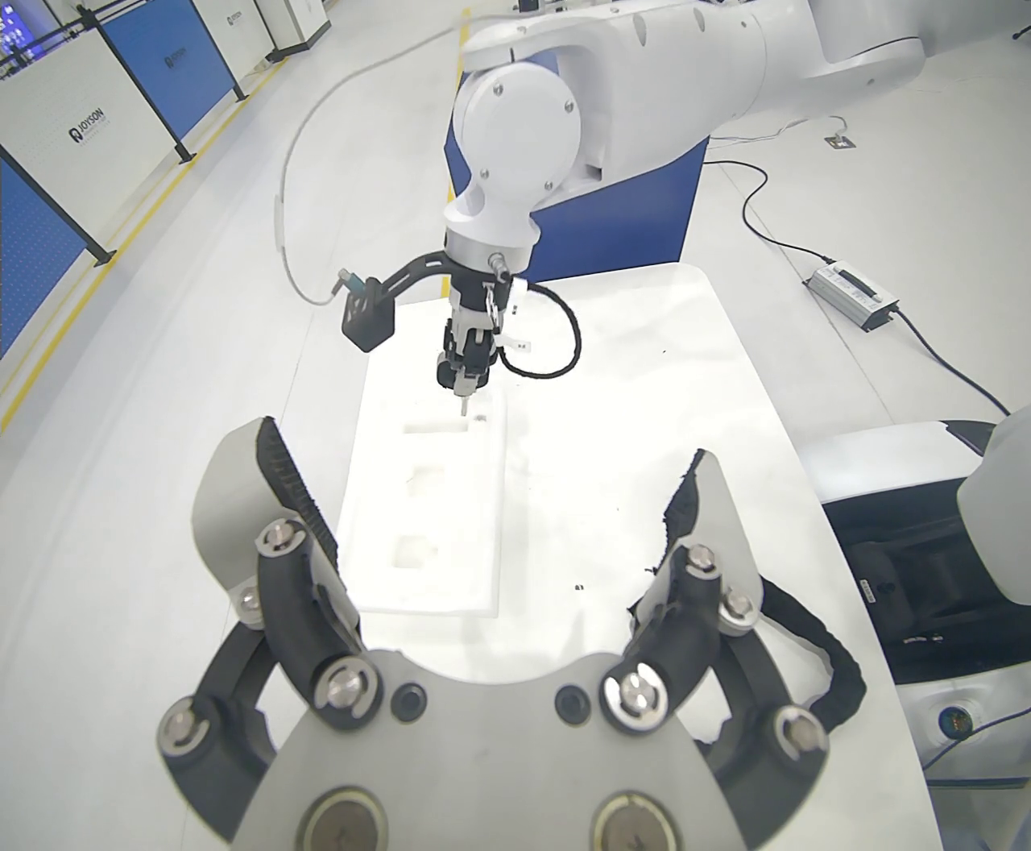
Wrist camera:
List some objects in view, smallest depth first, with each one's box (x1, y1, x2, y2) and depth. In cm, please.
white foam tray: [337, 301, 507, 616]; 46.9 cm
blue partition panel: [445, 127, 708, 282]; 67.5 cm
silver power adapter: [805, 261, 898, 332]; 126.3 cm
blue partition panel: [104, 0, 234, 138]; 290.3 cm

